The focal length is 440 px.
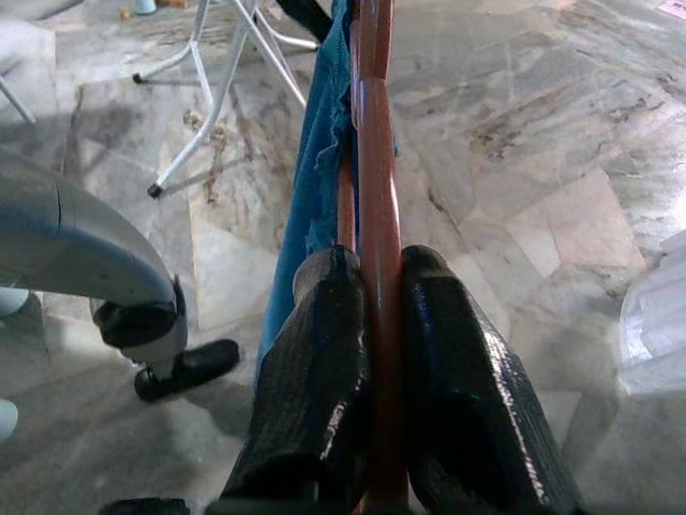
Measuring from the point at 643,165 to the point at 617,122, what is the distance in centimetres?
16.9

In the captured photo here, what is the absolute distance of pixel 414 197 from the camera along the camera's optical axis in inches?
40.44

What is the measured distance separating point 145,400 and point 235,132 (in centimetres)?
69.4

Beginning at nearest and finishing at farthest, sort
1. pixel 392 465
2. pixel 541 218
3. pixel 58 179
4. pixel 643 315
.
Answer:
pixel 392 465 → pixel 58 179 → pixel 643 315 → pixel 541 218

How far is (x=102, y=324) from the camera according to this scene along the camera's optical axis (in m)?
0.463

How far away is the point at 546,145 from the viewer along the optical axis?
1.150 metres

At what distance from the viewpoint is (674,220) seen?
1.026 meters

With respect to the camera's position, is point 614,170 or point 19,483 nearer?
point 19,483

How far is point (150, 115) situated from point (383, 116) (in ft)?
4.025

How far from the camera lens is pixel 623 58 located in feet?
4.605

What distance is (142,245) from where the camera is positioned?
434mm

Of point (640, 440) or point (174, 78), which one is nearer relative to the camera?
point (640, 440)

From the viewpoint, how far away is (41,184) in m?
0.323

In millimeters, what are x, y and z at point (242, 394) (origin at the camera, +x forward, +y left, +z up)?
(756, 173, -244)

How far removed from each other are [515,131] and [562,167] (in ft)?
0.533

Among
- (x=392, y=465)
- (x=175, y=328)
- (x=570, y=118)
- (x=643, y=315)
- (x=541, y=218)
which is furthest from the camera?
(x=570, y=118)

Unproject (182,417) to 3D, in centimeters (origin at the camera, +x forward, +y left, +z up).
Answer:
(73.1, 26.8, -27.6)

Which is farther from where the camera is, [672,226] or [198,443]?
[672,226]

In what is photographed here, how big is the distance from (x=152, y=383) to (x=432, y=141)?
33.88 inches

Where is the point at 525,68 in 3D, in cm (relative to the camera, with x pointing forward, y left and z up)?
(135.0, -57.5, 58.1)

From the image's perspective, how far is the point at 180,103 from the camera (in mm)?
1194

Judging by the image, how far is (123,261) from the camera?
400mm

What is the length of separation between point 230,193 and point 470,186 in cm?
57.3
